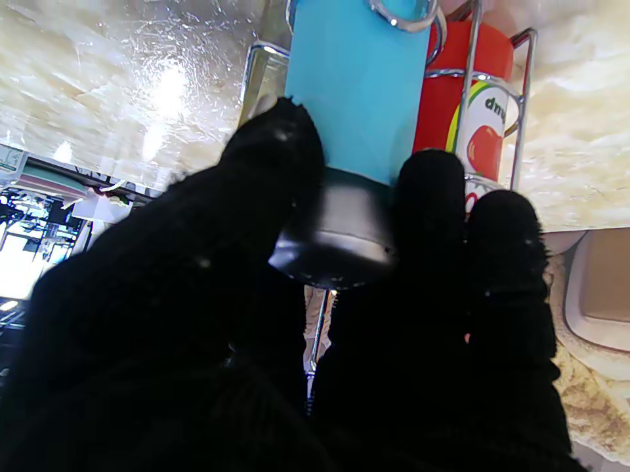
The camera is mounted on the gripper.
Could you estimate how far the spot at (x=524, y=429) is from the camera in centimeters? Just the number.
8.7
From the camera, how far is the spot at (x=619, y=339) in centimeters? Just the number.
28.5
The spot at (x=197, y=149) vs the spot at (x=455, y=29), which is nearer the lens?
spot at (x=455, y=29)
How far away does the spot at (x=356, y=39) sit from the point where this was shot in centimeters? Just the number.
10.9
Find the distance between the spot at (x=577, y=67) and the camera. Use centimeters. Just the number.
15.0
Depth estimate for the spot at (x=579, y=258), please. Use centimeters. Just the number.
34.3
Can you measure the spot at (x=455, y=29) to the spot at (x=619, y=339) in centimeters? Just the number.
30.3
